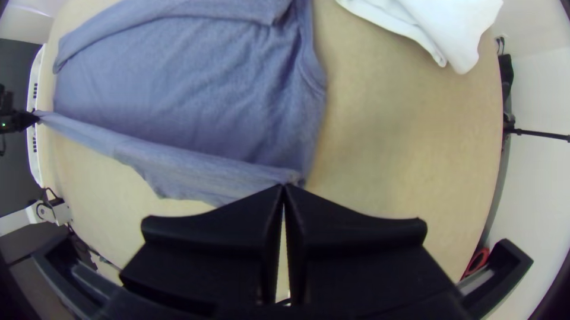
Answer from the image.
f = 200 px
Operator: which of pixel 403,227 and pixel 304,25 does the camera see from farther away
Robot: pixel 304,25
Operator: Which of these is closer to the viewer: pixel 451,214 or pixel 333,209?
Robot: pixel 333,209
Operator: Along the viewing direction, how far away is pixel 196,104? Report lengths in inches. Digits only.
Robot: 8.2
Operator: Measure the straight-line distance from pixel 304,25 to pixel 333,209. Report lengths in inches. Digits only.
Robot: 7.5
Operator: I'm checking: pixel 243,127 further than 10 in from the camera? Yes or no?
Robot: no
